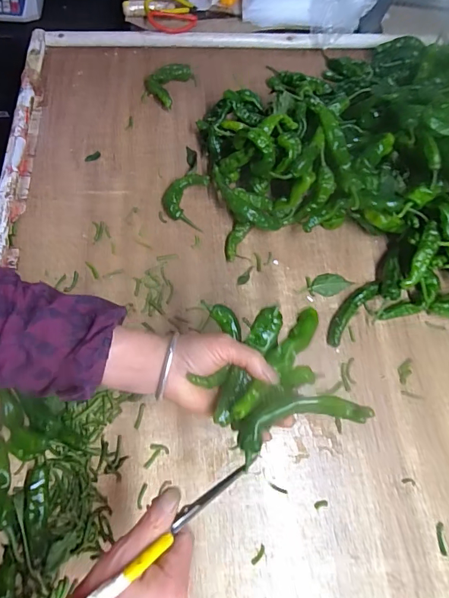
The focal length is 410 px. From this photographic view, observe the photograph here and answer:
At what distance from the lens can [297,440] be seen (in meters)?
0.533

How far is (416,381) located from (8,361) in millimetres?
475

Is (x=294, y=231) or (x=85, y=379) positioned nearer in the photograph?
(x=85, y=379)

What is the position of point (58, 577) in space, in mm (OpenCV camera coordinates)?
(-176, 271, 462)

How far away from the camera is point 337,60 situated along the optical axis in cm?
67.5

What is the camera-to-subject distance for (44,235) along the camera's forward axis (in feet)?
1.804

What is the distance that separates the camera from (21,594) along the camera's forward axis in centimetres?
45.6

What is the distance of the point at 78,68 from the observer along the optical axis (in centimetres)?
63.1

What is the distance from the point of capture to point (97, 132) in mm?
597

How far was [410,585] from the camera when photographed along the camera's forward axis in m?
0.520

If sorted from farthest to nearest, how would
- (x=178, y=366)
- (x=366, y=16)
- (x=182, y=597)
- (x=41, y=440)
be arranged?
(x=366, y=16) → (x=41, y=440) → (x=178, y=366) → (x=182, y=597)

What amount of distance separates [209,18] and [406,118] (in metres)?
0.424

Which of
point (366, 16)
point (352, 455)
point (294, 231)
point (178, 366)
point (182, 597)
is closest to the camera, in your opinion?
point (182, 597)

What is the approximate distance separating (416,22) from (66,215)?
82.2 centimetres

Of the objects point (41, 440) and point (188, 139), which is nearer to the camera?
point (41, 440)

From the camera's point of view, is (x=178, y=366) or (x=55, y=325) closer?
(x=55, y=325)

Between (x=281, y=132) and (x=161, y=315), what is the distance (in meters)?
0.299

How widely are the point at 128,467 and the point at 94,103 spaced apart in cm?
54.0

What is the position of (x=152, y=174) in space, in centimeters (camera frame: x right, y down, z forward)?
(-11.6, -20.0, 59.6)

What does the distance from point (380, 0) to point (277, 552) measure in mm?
827

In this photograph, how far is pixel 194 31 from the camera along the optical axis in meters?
0.674

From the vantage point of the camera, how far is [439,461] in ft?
1.825

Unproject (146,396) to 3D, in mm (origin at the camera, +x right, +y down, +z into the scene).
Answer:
(-100, 106, 519)
